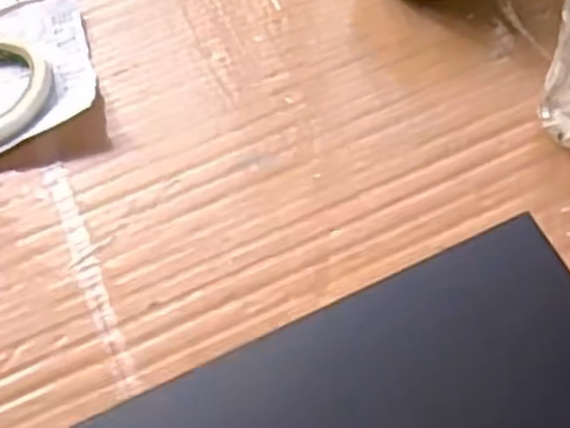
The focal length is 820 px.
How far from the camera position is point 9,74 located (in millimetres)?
620

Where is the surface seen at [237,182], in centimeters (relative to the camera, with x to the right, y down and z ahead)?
(-3.2, -2.1, 56.0)

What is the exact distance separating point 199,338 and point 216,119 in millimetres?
159

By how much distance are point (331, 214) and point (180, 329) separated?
12.1cm

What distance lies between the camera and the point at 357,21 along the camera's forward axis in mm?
615

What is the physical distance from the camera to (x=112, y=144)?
588mm

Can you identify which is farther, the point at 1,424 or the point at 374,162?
the point at 374,162

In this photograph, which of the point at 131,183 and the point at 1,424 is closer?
the point at 1,424

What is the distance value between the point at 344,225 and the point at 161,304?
0.127 m

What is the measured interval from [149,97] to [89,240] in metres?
0.118

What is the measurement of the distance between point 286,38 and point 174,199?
0.154 metres

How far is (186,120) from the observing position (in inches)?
23.12

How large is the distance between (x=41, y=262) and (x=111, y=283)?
51mm

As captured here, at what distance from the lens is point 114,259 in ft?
1.773

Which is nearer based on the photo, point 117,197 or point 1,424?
point 1,424

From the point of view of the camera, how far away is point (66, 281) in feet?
1.762

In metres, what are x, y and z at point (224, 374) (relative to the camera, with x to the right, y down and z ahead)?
(-0.032, 0.086, 0.452)

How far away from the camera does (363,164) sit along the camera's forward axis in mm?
558

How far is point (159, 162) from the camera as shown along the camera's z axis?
57.4cm

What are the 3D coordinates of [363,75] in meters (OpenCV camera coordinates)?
(0.057, -0.101, 0.589)

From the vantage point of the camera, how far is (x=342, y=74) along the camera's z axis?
59.2 cm
